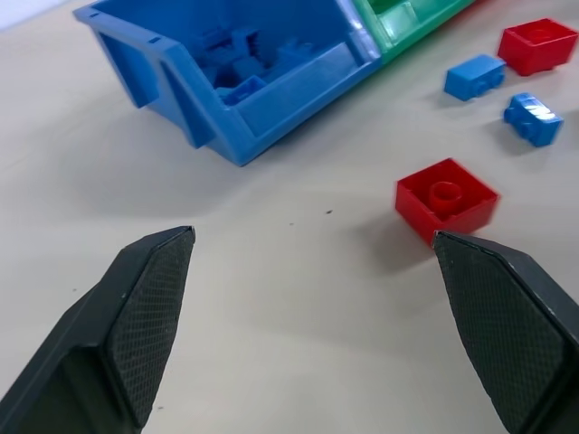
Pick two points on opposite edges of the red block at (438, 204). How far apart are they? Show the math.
True size ≈ 3.7 cm
Endpoints: (406, 221), (482, 183)
Size in the image = sqrt((482 - 406)^2 + (221 - 183)^2) = 85 px
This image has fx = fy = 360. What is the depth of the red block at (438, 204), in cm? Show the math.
Depth = focal length * true size / size in the image = 360 * 3.7 / 85 = 15.7 cm
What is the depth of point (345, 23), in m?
0.230
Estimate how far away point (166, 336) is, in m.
0.080
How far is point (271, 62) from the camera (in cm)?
29.1
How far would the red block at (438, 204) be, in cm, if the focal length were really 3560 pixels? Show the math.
Depth = focal length * true size / size in the image = 3560 * 3.7 / 85 = 155.0 cm
